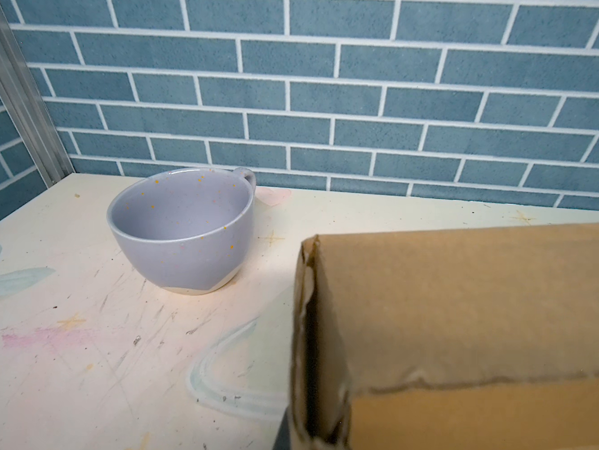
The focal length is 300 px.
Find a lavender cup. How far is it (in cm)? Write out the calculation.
Position in the image: (180, 219)
Endpoints: (181, 169), (181, 293)
Size in the image = 293 - 169 = 124 px
Actual size ~ 12.2 cm
Distance = focal length * actual size / size in the image = 300 * 12.2 / 124 = 29.5 cm
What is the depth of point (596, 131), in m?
0.401
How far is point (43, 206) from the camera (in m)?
0.402
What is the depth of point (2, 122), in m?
0.416
